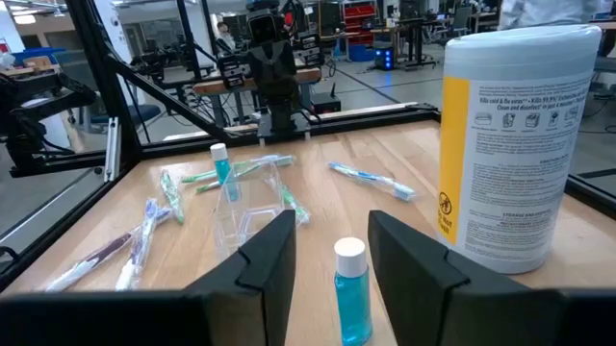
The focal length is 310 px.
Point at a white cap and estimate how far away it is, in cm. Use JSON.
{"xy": [349, 248], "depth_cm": 22.4}
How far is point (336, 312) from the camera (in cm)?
28.3
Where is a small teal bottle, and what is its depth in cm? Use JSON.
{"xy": [218, 148], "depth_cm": 46.9}
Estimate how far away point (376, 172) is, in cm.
53.3
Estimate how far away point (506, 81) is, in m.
0.232
